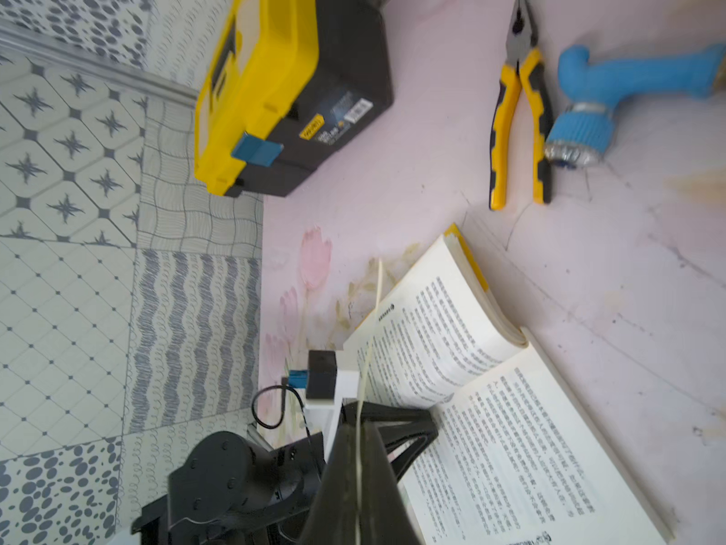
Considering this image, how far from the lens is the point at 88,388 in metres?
0.576

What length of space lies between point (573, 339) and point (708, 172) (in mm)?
128

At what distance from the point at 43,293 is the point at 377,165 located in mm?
639

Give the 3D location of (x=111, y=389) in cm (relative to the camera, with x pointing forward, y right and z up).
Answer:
(59.9, -50.7, -21.9)

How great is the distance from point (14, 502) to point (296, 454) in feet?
2.023

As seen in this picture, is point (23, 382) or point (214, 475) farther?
point (23, 382)

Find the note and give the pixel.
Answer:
(365, 378)

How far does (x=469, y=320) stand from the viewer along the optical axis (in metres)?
0.272

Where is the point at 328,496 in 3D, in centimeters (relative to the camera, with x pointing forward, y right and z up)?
(6.7, -0.8, -4.5)

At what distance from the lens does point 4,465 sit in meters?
0.506

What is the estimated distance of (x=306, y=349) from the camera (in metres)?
0.566

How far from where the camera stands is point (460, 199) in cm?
32.8

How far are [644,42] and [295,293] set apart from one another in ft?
1.794

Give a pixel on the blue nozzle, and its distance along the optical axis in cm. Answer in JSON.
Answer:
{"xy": [620, 89], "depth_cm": 21.4}

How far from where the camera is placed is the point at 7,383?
0.508 meters

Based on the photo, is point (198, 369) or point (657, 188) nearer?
point (657, 188)

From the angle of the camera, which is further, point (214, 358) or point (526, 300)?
point (214, 358)

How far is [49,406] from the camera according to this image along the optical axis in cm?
54.1

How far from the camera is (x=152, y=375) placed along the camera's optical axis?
64.3cm
